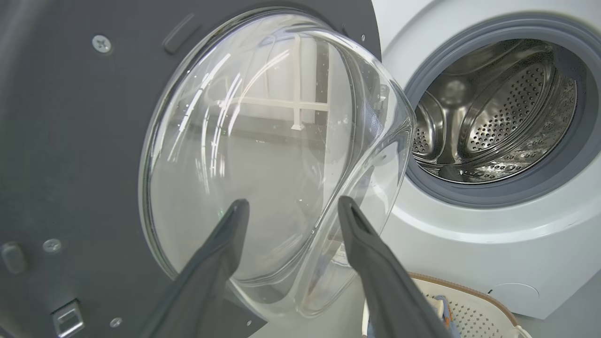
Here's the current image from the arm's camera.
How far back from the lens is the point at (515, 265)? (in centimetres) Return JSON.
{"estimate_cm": 45.5}
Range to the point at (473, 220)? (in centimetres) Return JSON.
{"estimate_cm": 45.9}
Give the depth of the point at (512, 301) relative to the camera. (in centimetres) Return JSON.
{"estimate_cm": 50.3}
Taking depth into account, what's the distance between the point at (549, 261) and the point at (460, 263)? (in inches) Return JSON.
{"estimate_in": 6.2}
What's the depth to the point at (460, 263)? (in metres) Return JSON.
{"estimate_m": 0.499}
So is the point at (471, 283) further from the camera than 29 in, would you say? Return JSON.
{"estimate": false}
